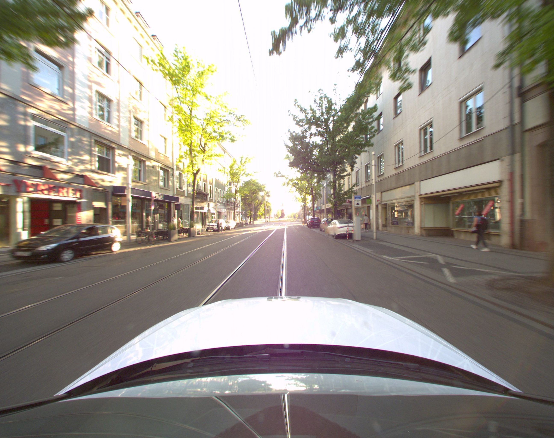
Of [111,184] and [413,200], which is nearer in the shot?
[413,200]

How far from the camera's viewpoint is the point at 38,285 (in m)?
5.16

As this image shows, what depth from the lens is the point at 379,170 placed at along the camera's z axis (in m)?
20.7

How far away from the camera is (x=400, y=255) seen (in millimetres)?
8513

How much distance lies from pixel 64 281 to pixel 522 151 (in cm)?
1575

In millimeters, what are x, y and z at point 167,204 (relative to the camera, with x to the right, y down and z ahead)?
(-13523, -1485, 24599)

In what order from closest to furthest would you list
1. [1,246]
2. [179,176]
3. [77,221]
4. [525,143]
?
[525,143] < [1,246] < [77,221] < [179,176]

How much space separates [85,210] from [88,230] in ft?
21.6

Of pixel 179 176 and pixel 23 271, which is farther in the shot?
pixel 179 176

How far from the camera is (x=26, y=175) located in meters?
10.6

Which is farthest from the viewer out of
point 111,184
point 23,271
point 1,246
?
point 111,184

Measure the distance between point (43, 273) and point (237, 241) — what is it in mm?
9255

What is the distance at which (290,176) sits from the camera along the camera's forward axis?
3956 centimetres

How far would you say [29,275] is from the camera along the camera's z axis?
6.12m

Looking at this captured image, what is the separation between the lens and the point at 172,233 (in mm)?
15947

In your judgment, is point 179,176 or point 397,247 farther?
point 179,176

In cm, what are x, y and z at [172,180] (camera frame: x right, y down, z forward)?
(-1315, -443, 2512)

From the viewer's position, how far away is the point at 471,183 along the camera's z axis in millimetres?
10338

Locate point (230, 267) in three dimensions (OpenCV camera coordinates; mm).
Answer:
(-1622, 1571, 6631)

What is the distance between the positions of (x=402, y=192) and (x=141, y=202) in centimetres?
2347

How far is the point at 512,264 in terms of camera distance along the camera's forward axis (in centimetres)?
624

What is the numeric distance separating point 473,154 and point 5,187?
906 inches

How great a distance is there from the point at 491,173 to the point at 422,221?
5.33 metres
